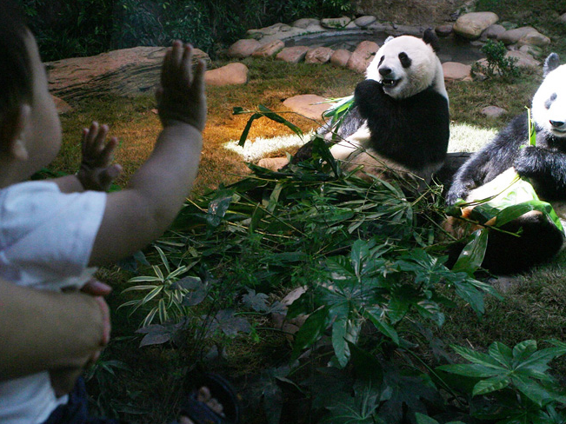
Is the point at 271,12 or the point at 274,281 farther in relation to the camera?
the point at 271,12

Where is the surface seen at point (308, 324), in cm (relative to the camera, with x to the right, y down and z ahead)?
(7, 31, 151)

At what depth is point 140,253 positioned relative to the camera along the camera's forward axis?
77.2 inches

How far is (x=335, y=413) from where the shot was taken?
4.99 ft

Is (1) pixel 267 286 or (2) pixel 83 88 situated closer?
(1) pixel 267 286

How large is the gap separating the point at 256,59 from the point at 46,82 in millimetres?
5114

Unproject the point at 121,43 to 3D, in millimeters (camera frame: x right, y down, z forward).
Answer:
(-1303, -1352, 4419)

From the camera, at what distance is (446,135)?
324 cm

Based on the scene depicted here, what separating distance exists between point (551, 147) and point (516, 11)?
4.49 metres

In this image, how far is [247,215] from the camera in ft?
8.70

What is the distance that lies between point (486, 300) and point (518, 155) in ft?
2.98

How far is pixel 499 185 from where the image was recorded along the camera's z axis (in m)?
2.90

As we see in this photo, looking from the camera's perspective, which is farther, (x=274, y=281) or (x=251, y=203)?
(x=251, y=203)

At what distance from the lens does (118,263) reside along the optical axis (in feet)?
6.55

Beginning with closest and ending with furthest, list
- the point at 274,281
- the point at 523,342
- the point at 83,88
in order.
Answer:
the point at 523,342 < the point at 274,281 < the point at 83,88

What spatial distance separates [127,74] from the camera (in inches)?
170

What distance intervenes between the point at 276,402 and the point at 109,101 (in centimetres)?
320

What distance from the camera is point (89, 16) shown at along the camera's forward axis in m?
3.97

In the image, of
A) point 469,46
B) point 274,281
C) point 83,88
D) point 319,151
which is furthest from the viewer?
point 469,46

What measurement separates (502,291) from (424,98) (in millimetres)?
1249

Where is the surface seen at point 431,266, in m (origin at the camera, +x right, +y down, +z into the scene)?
(0.44, 0.16, 1.63)

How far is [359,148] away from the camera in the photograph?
3.00m

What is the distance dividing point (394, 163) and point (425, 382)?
174 centimetres
